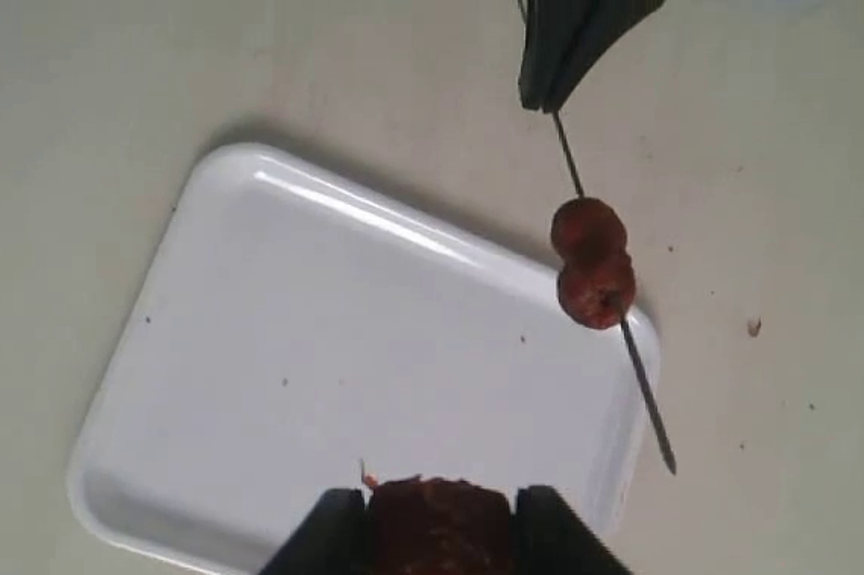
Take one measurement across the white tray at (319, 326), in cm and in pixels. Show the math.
True span ≈ 26.1 cm
Edges: (130, 318), (611, 526)
Span in pixels = √((611 − 130)² + (526 − 318)²) = 524 px
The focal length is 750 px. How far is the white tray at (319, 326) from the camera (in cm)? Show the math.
Distance = focal length × true span ÷ span in pixels = 750 × 26.1 ÷ 524 = 37.4 cm
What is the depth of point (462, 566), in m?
0.107
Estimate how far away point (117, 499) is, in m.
0.339
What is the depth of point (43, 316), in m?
0.342
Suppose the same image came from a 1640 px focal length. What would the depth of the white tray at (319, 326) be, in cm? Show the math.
Distance = focal length × true span ÷ span in pixels = 1640 × 26.1 ÷ 524 = 81.7 cm
